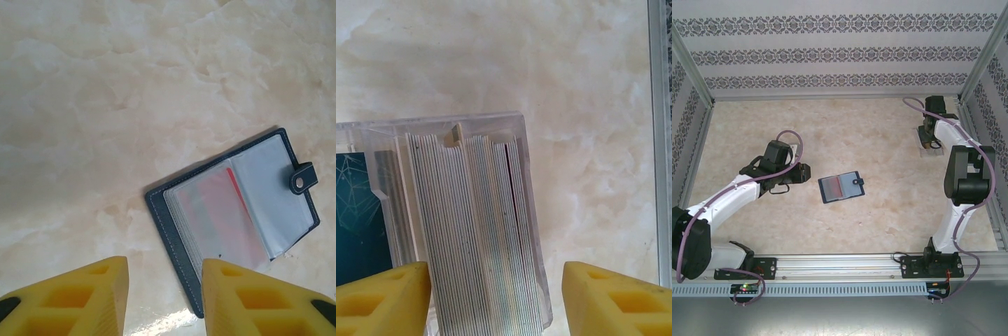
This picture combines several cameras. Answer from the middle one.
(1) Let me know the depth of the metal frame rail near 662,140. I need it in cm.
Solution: around 27.4cm
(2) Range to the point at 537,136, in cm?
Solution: around 18.2cm
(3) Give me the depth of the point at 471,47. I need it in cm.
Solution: around 16.5cm
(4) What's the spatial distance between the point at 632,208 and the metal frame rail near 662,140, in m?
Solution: around 0.103m
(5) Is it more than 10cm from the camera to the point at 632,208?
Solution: yes
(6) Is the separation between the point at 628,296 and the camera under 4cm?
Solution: no
